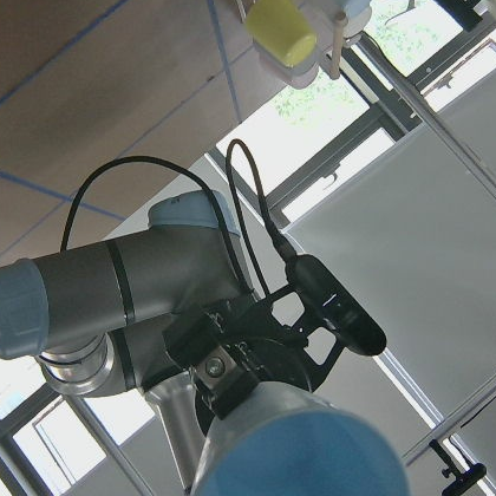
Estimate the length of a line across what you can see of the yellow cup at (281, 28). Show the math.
True size ≈ 6.8 cm
Edge pixels: (261, 44), (301, 14)
Size in the image = √((301 - 261)² + (44 - 14)²) = 50 px
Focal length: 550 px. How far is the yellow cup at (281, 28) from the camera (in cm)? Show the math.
Distance from the camera = focal length × true size / size in the image = 550 × 6.8 / 50 = 74.8 cm
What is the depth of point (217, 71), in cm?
105.1
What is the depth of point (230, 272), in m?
0.54
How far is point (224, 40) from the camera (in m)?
0.96
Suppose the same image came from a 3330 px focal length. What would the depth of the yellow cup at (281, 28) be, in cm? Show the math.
Distance from the camera = focal length × true size / size in the image = 3330 × 6.8 / 50 = 452.9 cm
